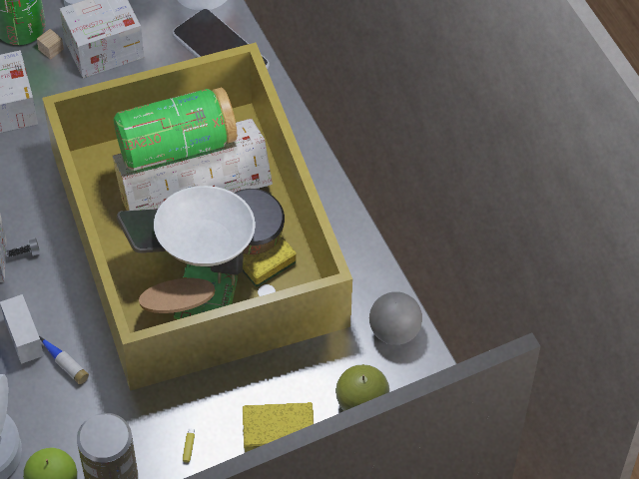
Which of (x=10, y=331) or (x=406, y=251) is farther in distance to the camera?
(x=406, y=251)

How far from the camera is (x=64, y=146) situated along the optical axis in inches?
99.56

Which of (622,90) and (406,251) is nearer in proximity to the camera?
(622,90)

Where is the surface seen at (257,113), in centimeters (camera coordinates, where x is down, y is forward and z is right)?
(-17.7, 269.5, -8.7)

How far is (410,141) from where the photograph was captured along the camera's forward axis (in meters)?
3.184

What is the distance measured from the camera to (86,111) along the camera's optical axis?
2.606 metres

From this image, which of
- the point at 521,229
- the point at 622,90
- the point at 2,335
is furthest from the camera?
the point at 521,229

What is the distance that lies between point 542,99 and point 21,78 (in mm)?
717

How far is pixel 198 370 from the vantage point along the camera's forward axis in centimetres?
248.4

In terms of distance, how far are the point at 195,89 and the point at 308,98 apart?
41.21 inches

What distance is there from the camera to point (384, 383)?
241.8 centimetres

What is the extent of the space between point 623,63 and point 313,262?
508 millimetres

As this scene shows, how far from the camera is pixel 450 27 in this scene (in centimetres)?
281.1

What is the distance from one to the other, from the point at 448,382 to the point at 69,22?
86.4 centimetres

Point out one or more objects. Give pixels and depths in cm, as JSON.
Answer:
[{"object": "coaster", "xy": [177, 295], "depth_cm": 247.5}, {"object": "marker", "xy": [66, 362], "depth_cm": 246.9}]

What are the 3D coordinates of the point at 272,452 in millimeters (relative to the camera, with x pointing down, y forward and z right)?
(235, 2121, -52)

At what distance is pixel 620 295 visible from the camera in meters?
2.582

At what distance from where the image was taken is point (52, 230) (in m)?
2.600
